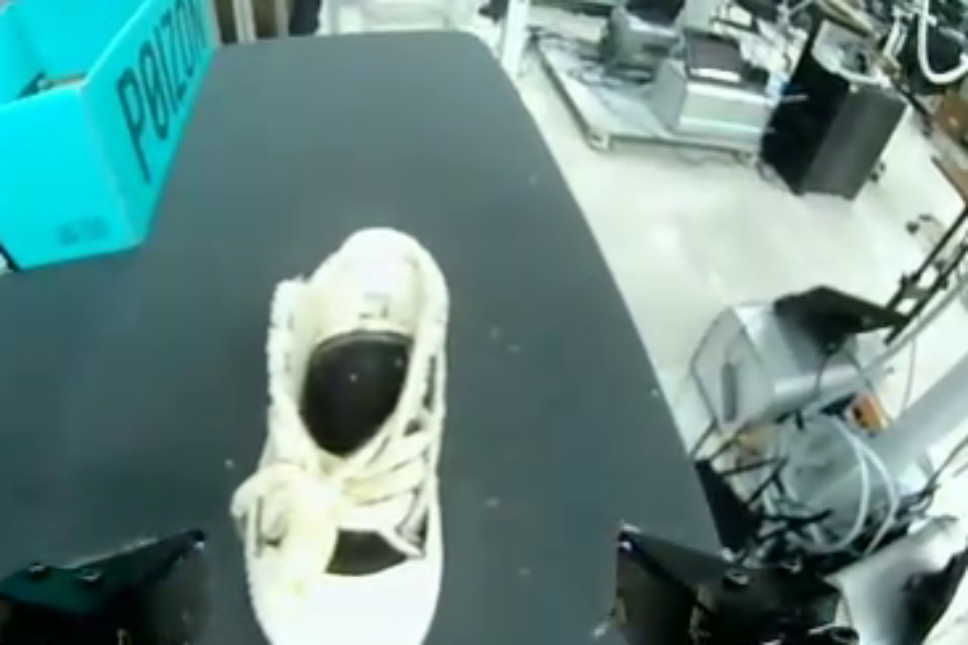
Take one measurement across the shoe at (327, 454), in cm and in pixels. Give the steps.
True size ≈ 7.7 cm
Opposite edges: (264, 453), (438, 457)
Size in pixels = sqrt((438 - 264)^2 + (457 - 453)^2) = 174 px
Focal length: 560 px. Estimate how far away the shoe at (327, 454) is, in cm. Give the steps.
Distance from the camera = focal length * true size / size in pixels = 560 * 7.7 / 174 = 24.8 cm
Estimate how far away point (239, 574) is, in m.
0.276
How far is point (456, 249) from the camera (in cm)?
42.9
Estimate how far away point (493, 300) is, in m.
0.400
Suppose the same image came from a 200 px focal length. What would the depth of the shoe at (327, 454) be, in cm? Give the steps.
Distance from the camera = focal length * true size / size in pixels = 200 * 7.7 / 174 = 8.9 cm
